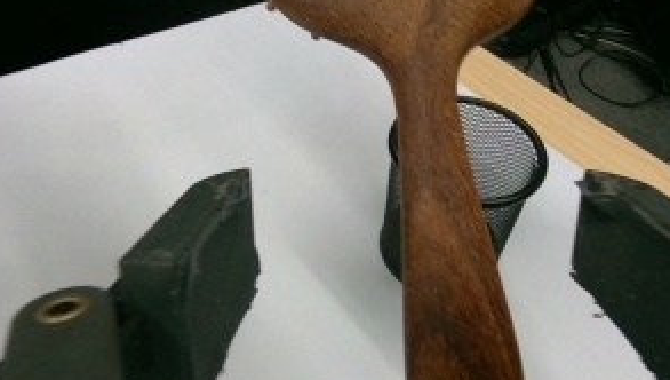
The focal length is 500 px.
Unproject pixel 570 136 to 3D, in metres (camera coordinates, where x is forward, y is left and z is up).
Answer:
(0.458, -0.226, 0.051)

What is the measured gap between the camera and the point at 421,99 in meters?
0.13

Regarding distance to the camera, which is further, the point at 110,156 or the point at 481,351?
the point at 110,156

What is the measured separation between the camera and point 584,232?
0.297 feet

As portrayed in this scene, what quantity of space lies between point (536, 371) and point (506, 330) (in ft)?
0.64

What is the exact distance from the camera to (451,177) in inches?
4.93

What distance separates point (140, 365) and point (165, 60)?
1.511 ft

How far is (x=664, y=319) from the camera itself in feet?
0.23

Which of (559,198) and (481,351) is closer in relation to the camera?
(481,351)

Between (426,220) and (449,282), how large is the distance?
0.02 m

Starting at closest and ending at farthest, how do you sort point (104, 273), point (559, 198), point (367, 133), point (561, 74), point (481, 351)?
point (481, 351) → point (104, 273) → point (559, 198) → point (367, 133) → point (561, 74)

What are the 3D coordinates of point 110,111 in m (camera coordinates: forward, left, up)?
(0.434, 0.189, 0.067)

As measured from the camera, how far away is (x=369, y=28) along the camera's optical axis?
0.417 feet

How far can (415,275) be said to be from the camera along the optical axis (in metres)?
0.13

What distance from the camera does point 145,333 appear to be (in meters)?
0.07

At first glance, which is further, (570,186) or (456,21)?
(570,186)

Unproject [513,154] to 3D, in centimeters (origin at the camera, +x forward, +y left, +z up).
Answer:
(29.5, -10.9, 2.2)

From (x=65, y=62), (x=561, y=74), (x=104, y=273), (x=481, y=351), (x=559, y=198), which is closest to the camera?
(x=481, y=351)

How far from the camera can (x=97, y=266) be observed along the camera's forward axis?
1.090 feet

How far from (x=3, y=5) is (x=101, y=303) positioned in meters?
0.59

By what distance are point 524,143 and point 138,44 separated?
0.39 metres

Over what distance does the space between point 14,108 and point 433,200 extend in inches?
16.90

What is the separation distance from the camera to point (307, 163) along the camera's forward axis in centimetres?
39.9
